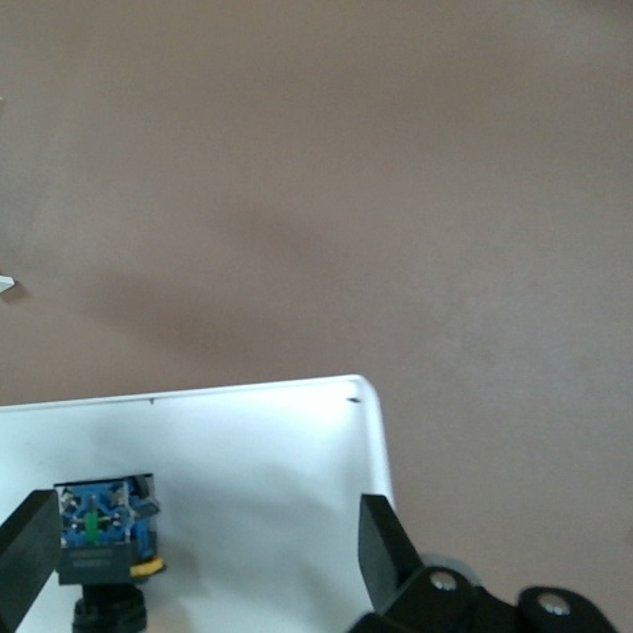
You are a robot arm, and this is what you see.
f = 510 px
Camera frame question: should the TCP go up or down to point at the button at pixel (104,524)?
Down.
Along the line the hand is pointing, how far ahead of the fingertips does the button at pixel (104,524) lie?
0.040 m.
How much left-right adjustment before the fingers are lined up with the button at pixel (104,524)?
0.047 m left.
